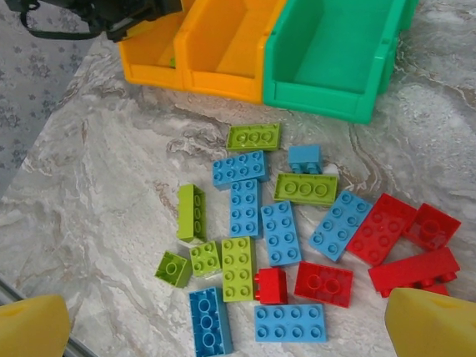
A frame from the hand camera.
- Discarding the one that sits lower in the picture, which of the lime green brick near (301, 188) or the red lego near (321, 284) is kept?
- The lime green brick
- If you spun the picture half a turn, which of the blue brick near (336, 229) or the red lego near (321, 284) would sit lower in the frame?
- The blue brick
